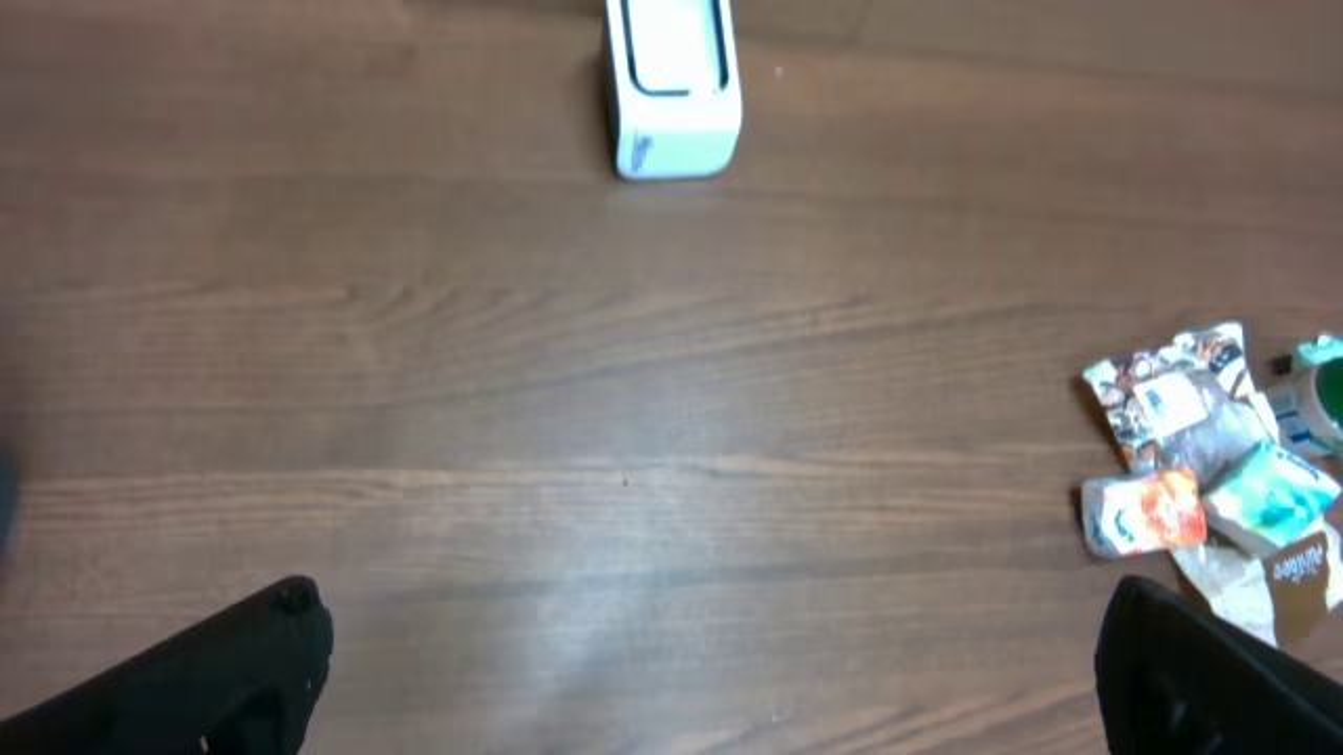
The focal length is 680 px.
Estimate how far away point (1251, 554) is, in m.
0.474
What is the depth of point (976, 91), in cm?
62.6
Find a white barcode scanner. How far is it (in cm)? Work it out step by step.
Position in the image: (674, 97)
Endpoints: (608, 91), (738, 85)
Apparent size = √((738 − 608)² + (91 − 85)²) = 130 px
Real size ≈ 9.2 cm
Distance = focal length × real size / apparent size = 680 × 9.2 / 130 = 48.1 cm
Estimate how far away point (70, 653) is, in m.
0.347
